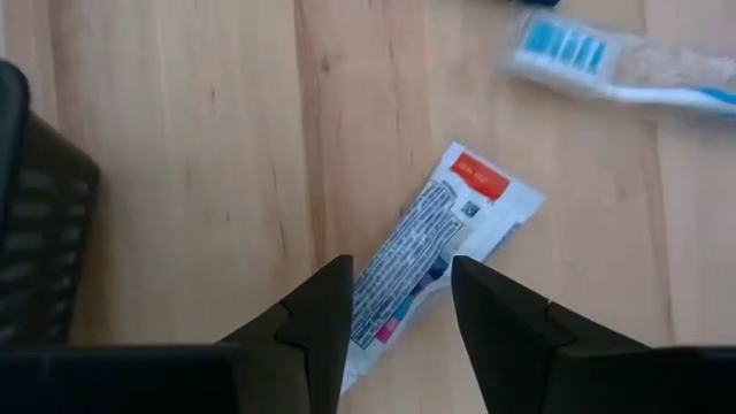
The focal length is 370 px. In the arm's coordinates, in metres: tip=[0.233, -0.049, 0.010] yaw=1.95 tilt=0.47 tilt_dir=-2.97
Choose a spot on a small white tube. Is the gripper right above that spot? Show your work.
Small white tube: at (431, 247)
Where the gripper would land: (396, 272)
Offset right in the image ≈ 0.012 m
Offset up in the image ≈ 0.008 m
Image right, in the arm's axes = (cos(yaw), sin(yaw)) = (cos(1.95), sin(1.95)) = (-0.370, 0.929)
Image up, in the arm's axes = (-sin(yaw), cos(yaw)) = (-0.929, -0.370)
Move = offset right × image right + offset up × image up = 0.012 × (-0.370, 0.929) + 0.008 × (-0.929, -0.370) = (-0.012, 0.008) m
New position = tip + move = (0.233, -0.049) + (-0.012, 0.008) = (0.221, -0.041) m
Distance to move = √((-0.012)² + 0.008²) = 0.014 m
Lined up (within 0.02 m)? 0.014 < 0.02, so yes
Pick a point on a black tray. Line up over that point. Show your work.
Black tray: at (40, 242)
Where the gripper would land: (396, 272)
Offset right in the image ≈ -0.092 m
Offset up in the image ≈ 0.010 m
Image right, in the arm's axes = (cos(yaw), sin(yaw)) = (cos(1.95), sin(1.95)) = (-0.370, 0.929)
Image up, in the arm's axes = (-sin(yaw), cos(yaw)) = (-0.929, -0.370)
Move = offset right × image right + offset up × image up = -0.092 × (-0.370, 0.929) + 0.010 × (-0.929, -0.370) = (0.025, -0.089) m
New position = tip + move = (0.233, -0.049) + (0.025, -0.089) = (0.258, -0.138) m
Distance to move = √(0.025² + (-0.089)²) = 0.092 m
Lined up already (within 0.02 m)? 0.092 ≥ 0.02, so no
